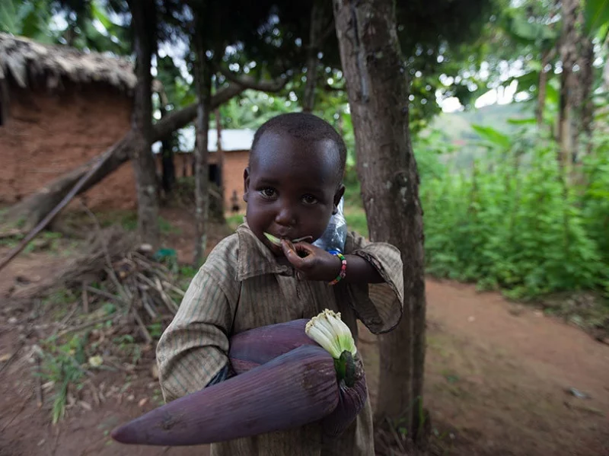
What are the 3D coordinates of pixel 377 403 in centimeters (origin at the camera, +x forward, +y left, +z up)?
(229, -47, -114)

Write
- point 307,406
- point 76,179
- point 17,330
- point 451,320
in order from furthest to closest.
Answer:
point 76,179, point 451,320, point 17,330, point 307,406

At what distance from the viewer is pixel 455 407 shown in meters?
2.86

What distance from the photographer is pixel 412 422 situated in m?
2.22

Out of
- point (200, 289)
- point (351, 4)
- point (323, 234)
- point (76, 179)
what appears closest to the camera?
point (200, 289)

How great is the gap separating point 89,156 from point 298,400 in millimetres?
7311

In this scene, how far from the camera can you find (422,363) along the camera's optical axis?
216 cm

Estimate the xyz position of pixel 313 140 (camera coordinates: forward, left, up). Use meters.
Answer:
(0.88, -0.02, 0.22)

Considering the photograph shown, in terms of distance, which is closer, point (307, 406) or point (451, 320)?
point (307, 406)

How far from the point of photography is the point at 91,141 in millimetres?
6566

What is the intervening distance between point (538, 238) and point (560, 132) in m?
2.19

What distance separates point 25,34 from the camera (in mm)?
5840

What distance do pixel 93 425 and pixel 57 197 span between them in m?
4.69

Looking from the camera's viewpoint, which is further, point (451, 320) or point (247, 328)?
point (451, 320)

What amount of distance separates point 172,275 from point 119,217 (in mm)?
3476

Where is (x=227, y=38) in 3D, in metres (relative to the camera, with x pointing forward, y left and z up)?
(4.47, 0.98, 2.41)

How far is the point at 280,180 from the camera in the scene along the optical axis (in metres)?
0.86

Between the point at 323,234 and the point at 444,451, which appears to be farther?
the point at 444,451

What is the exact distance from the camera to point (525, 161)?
22.0 ft

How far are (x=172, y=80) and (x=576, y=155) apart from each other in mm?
6958

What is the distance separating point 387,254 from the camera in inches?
40.2

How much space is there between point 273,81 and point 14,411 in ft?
16.6

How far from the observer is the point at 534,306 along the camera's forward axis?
497cm
